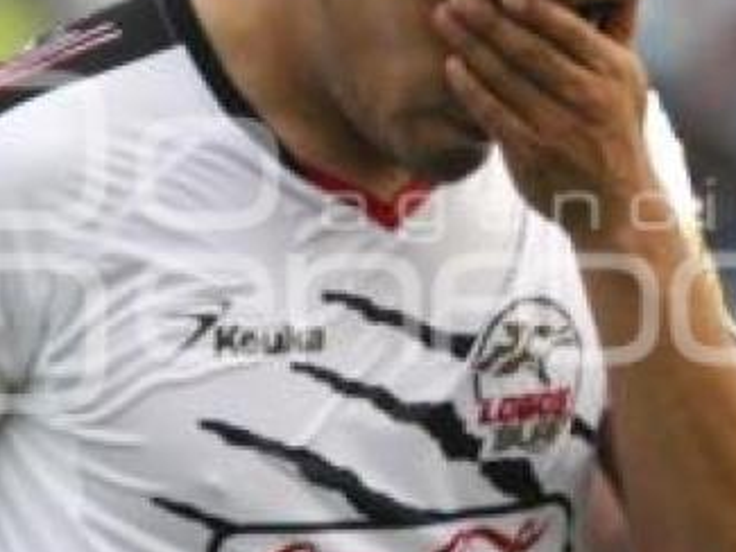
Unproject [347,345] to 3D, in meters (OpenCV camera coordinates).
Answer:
(-0.02, 0.06, 7.67)

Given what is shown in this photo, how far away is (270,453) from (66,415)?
18 cm

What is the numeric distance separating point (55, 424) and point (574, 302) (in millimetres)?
471

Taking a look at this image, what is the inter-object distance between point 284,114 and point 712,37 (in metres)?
27.3

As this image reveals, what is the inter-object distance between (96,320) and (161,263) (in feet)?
0.24

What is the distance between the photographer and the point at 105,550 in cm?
770

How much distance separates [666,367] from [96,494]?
616 mm

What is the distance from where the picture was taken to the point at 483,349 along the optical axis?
7727mm

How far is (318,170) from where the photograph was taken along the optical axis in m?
7.67

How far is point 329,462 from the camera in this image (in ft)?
25.0

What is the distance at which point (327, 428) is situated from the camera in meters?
7.63

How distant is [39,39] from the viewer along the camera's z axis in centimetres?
790

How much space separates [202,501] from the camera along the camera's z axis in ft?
25.0

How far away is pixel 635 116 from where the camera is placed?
7159 millimetres

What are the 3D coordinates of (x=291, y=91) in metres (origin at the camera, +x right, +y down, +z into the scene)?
(-0.06, -0.16, 7.68)

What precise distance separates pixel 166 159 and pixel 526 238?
1.12ft

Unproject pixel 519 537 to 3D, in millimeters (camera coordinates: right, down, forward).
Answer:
(129, 223, 7794)

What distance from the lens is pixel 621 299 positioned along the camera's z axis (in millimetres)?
7344
